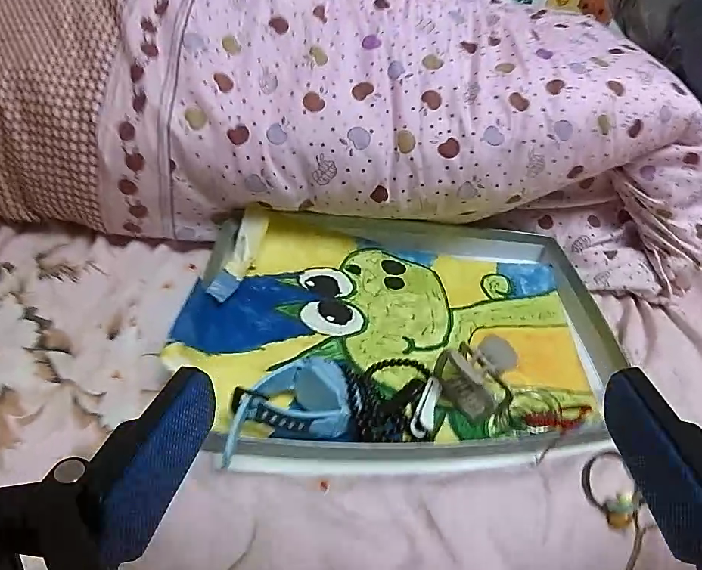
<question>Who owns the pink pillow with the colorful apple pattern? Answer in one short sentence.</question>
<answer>The photo can't tell us who owns the pillow.</answer>
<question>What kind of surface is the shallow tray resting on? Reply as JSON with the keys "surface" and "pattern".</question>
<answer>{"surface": "pink bedding", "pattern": "floral on the left side"}</answer>
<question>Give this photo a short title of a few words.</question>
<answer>Cartoon-Painted Tray of Small Items</answer>
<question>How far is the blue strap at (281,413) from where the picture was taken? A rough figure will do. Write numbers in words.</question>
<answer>two hundred seventy-three millimetres</answer>
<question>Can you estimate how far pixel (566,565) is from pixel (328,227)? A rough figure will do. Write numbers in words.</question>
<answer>three hundred sixty-six millimetres</answer>
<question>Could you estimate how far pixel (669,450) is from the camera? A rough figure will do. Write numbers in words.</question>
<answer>sixty-eight millimetres</answer>
